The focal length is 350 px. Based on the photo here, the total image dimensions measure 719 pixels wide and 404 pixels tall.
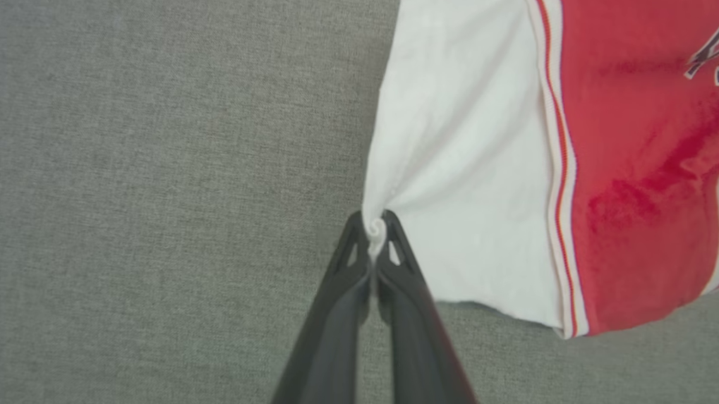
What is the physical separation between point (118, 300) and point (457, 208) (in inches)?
6.19

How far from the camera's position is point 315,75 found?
176 millimetres

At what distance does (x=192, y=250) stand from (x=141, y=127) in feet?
0.215

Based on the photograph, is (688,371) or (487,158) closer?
(487,158)

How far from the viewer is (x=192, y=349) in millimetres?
155

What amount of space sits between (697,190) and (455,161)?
0.416 feet

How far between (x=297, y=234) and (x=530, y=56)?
0.132 metres

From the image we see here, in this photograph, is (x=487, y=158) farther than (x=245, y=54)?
No

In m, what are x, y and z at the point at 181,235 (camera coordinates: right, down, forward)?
(-0.082, 0.015, 0.159)

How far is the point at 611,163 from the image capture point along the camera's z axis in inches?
6.40

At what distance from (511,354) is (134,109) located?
0.219 meters

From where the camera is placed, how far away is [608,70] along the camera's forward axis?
0.157 m

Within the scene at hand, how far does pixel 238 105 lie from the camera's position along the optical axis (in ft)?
0.558

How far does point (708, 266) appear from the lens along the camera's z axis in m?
0.155

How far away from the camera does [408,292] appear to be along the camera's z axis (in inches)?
2.90

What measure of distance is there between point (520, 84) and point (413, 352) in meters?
0.129

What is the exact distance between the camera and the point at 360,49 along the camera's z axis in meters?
0.181

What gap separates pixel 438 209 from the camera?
14.7 centimetres

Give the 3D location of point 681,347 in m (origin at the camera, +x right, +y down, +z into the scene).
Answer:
(0.168, 0.076, 0.172)

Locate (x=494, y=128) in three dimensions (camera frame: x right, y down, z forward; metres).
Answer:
(0.057, -0.031, 0.144)

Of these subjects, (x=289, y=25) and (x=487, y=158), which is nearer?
(x=487, y=158)
